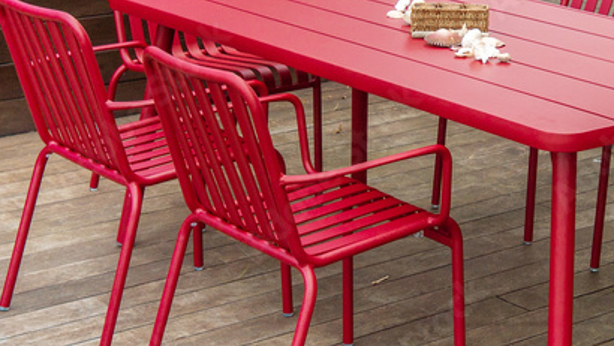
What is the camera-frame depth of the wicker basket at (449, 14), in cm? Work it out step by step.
Edges: (410, 16), (489, 16)
Actual size across the line of sight: about 19.9 cm
Size in the image = 489 - 410 = 79 px
Focal length: about 1370 px
Distance from the camera = focal length * actual size / size in the image = 1370 * 19.9 / 79 = 345.1 cm
